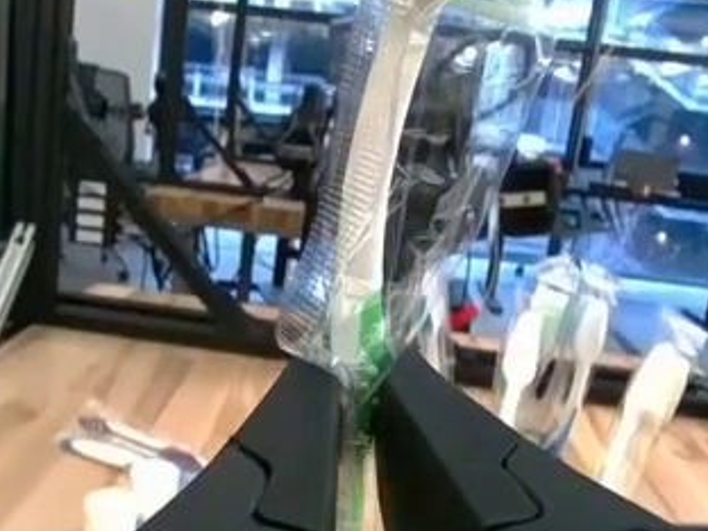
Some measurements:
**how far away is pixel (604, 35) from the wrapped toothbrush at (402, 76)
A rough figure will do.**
4.5m

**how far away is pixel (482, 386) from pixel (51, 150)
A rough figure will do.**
0.5m

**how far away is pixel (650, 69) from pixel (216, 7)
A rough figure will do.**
2.4m

